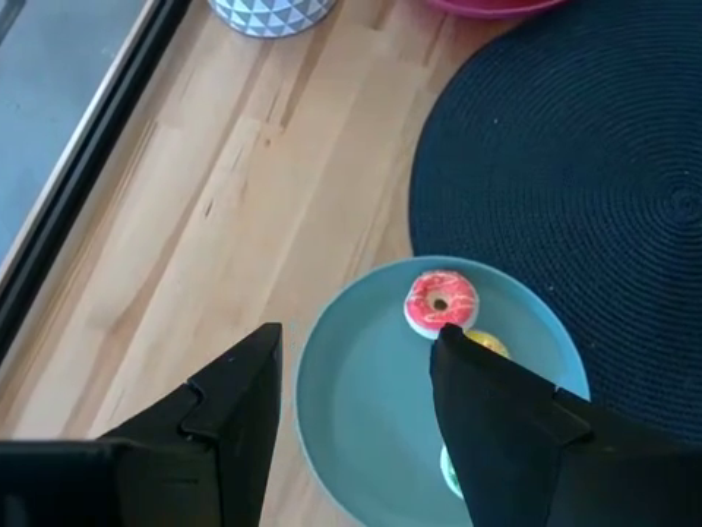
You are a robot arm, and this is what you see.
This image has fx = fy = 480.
Advance the TCP 300 millimeters along its approach direction: would it remain short of the pink-iced donut at <440, 302>?
[1] No [2] Yes
1
Where does the pink-iced donut at <440, 302> sit, left or right, with respect to the gripper?
[1] left [2] right
2
